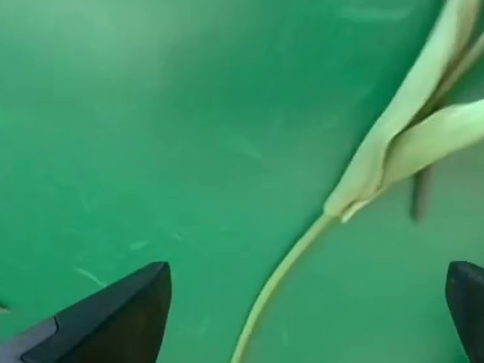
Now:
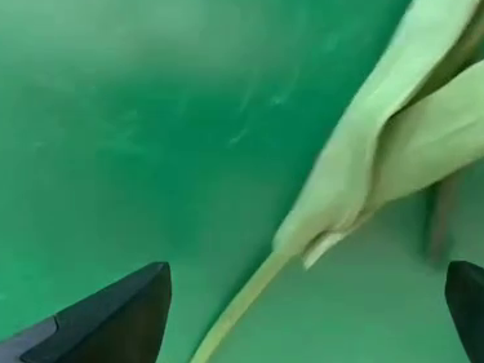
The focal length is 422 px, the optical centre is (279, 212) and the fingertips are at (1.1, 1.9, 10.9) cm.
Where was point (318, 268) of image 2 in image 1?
[350, 223]
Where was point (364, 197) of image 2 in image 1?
[379, 180]
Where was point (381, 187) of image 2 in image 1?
[388, 175]
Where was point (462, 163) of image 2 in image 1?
[432, 161]
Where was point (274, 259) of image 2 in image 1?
[323, 218]
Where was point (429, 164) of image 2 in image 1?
[414, 162]
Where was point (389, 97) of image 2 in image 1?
[392, 127]
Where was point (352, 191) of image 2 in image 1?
[371, 177]
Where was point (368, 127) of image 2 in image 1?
[380, 143]
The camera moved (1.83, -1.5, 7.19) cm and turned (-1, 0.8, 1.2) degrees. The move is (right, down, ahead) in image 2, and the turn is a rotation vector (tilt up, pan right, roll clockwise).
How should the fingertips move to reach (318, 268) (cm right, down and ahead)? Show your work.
In image 1: (350, 223)
Lens distortion: small
Without the rotation = (350, 223) rotated by (1, -0.8, -1.2) degrees = (344, 214)
Parallax in y = 214 - 268 = -54 px
Pixels from centre = 214 - 212 = 2 px
Depth = (focal length · move down - pixels from centre · move ahead) / parallax = (422 · (-1.5) - 2 · 7.19) / (-54) = (-633 - 14.38) / (-54) = -647.38 / (-54) = 12.0 cm
Right of the camera = (x - centre x) · depth / focal length = (318 - 279) · 12.0 / 422 = 1.1 cm
Down from the camera = (y - centre y) · depth / focal length = (268 - 212) · 12.0 / 422 = 1.6 cm
Offset = (right, down, depth) - fingertips = (1.1, 1.6, 12.0) - (1.1, 1.9, 10.9) = (0.0, -0.3, 1.1) cm
Is that point where the fingertips would close? maybe
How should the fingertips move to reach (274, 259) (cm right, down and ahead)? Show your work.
In image 1: (323, 218)
Lens distortion: small
Without the rotation = (323, 218) rotated by (1, -0.8, -1.2) degrees = (317, 210)
Parallax in y = 210 - 259 = -49 px
Pixels from centre = 210 - 212 = -2 px
Depth = (focal length · move down - pixels from centre · move ahead) / parallax = (422 · (-1.5) - (-2) · 7.19) / (-49) = (-633 - (-14.38)) / (-49) = -618.62 / (-49) = 12.6 cm
Right of the camera = (x - centre x) · depth / focal length = (274 - 279) · 12.6 / 422 = -0.1 cm
Down from the camera = (y - centre y) · depth / focal length = (259 - 212) · 12.6 / 422 = 1.4 cm
Offset = (right, down, depth) - fingertips = (-0.1, 1.4, 12.6) - (1.1, 1.9, 10.9) = (-1.2, -0.5, 1.7) cm
Is that point where the fingertips would close? no
